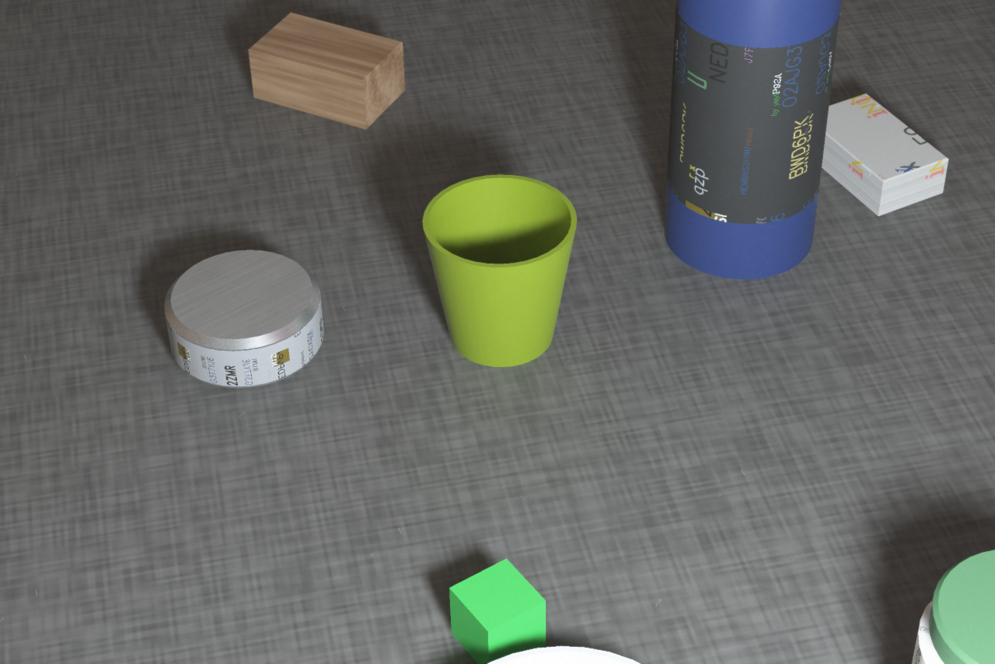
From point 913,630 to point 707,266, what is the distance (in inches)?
11.02

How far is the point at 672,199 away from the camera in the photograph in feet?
3.56

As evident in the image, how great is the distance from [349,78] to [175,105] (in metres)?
0.13

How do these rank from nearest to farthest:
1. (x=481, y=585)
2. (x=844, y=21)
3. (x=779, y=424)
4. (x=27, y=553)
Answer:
(x=481, y=585) < (x=27, y=553) < (x=779, y=424) < (x=844, y=21)

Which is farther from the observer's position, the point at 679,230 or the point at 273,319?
the point at 679,230

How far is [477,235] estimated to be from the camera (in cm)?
104.5

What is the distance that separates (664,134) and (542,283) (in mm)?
246

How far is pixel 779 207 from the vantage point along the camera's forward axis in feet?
3.46

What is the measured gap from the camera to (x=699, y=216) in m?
1.07

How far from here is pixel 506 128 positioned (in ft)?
3.96

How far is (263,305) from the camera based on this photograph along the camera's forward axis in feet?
3.34

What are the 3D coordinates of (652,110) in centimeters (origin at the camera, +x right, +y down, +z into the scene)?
(10.0, -14.3, 121.9)

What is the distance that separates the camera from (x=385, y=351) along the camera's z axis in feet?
3.42

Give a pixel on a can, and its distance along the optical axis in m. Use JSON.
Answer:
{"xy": [244, 319], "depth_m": 1.010}

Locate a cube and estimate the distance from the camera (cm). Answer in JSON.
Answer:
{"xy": [497, 613], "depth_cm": 85.3}

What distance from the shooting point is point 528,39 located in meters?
1.29

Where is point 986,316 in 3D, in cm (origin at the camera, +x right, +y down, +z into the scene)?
(27.4, -0.9, 105.6)

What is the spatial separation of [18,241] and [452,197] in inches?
11.03

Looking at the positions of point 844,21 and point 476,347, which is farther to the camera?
point 844,21
